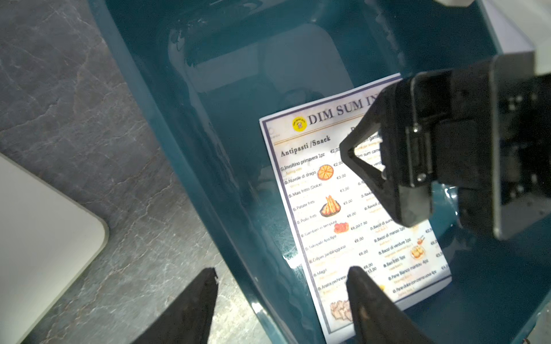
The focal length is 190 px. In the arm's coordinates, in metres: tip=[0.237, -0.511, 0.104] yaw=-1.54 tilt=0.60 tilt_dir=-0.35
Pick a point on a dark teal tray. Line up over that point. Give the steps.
Dark teal tray: at (221, 62)
Spot straight below the gripper: (256, 238)
Offset right in the picture ≈ -0.034 m
Offset up in the picture ≈ 0.144 m
Picture right, in the arm's axes = (cos(yaw), sin(yaw)) = (cos(-1.54), sin(-1.54)) = (0.031, -1.000)
Picture up, in the arm's axes = (-sin(yaw), cos(yaw)) = (1.000, 0.031)
Move = offset right × picture right + offset up × picture up = -0.034 × (0.031, -1.000) + 0.144 × (1.000, 0.031) = (0.143, 0.038) m
New position = tip + move = (0.237, -0.511) + (0.143, 0.038) = (0.380, -0.473) m
Distance to move = √(0.143² + 0.038²) = 0.148 m
Lined up to begin with (within 0.02 m)? 0.148 ≥ 0.02, so no
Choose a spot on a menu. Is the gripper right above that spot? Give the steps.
Menu: at (345, 231)
Spot straight below the gripper: (256, 238)
Offset right in the picture ≈ 0.083 m
Offset up in the picture ≈ 0.002 m
Picture right, in the arm's axes = (cos(yaw), sin(yaw)) = (cos(-1.54), sin(-1.54)) = (0.031, -1.000)
Picture up, in the arm's axes = (-sin(yaw), cos(yaw)) = (1.000, 0.031)
Move = offset right × picture right + offset up × picture up = 0.083 × (0.031, -1.000) + 0.002 × (1.000, 0.031) = (0.005, -0.083) m
New position = tip + move = (0.237, -0.511) + (0.005, -0.083) = (0.242, -0.594) m
Distance to move = √(0.005² + (-0.083)²) = 0.083 m
Lined up (within 0.02 m)? 0.083 ≥ 0.02, so no
